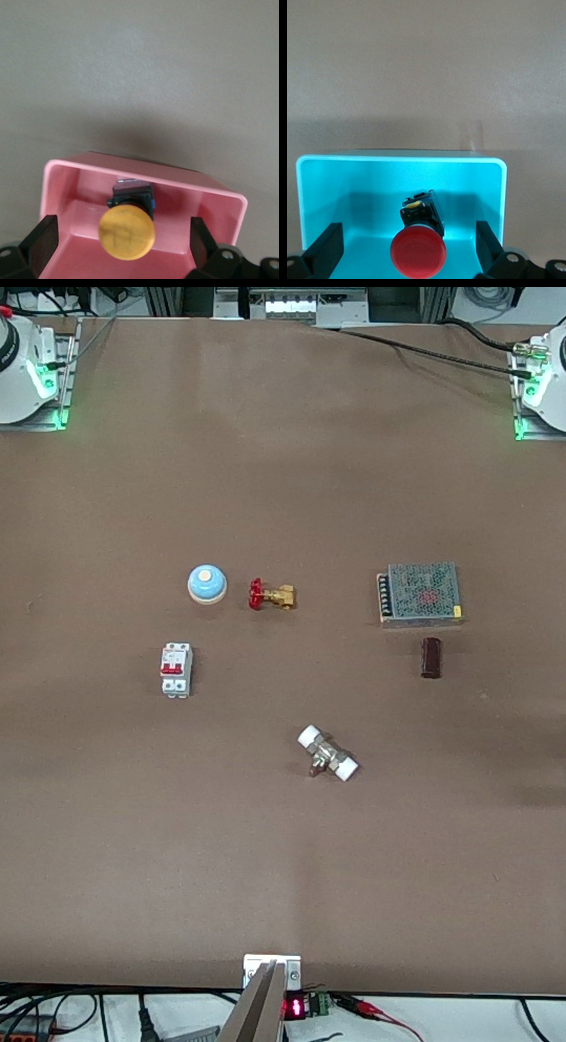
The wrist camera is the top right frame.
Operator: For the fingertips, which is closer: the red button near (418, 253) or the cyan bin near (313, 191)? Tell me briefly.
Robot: The red button.
